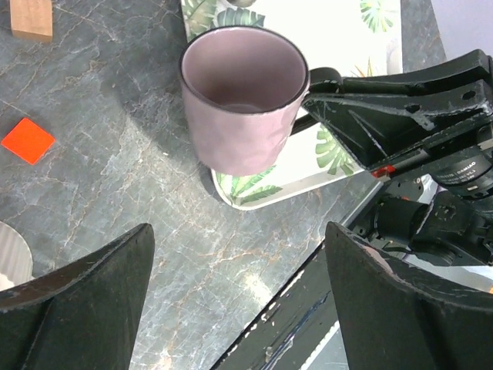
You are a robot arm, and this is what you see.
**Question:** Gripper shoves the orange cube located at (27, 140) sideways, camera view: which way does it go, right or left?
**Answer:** left

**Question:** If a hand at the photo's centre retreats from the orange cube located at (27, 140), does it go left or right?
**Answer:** right

